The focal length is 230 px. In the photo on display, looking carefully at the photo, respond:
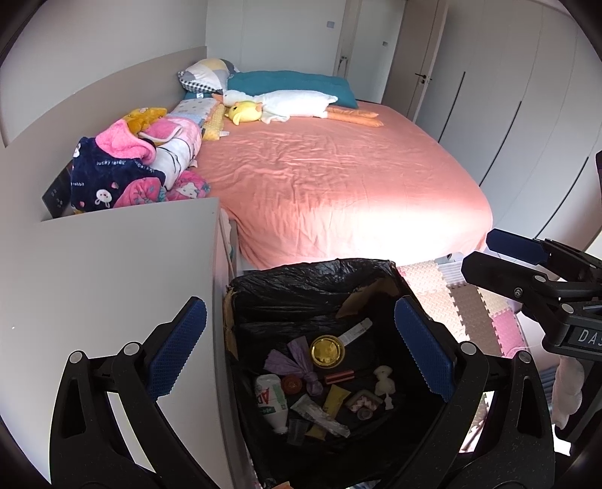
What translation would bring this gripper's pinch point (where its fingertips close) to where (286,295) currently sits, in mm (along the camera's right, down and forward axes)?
(-29, 68, 290)

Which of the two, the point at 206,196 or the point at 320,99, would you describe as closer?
the point at 206,196

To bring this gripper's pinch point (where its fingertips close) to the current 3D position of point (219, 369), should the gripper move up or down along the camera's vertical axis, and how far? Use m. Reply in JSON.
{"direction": "down", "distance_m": 0.109}

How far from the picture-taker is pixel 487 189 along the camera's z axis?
1537mm

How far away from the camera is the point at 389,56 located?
9.502ft

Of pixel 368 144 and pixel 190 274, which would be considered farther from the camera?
pixel 368 144

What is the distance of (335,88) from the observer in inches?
60.15

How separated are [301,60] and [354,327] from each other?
2845 mm

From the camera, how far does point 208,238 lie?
313 mm

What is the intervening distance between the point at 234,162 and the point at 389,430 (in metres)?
1.054

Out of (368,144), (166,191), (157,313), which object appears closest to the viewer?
(157,313)

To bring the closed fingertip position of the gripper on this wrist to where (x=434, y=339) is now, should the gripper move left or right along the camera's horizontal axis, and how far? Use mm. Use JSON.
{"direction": "right", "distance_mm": 50}

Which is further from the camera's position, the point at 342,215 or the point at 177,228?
the point at 342,215

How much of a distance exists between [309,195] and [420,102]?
2152 mm

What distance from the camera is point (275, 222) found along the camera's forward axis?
2.690ft

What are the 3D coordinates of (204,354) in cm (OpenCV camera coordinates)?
(-10.4, 12.3, 21.1)

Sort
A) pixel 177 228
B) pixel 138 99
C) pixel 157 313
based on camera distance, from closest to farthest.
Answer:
pixel 157 313
pixel 177 228
pixel 138 99

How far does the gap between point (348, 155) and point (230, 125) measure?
0.696 meters

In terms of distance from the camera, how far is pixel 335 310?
0.528m

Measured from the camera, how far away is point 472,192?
1.071 meters

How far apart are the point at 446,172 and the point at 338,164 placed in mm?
699

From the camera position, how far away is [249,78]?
1.432m

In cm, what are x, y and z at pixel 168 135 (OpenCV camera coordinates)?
(-45.9, -36.0, 64.4)

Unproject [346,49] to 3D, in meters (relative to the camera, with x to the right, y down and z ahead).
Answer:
(0.721, -3.113, 2.808)

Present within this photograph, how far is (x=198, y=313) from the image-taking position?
9.9 cm

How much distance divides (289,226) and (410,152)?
93.7 centimetres

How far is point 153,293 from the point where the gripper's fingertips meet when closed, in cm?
22.2
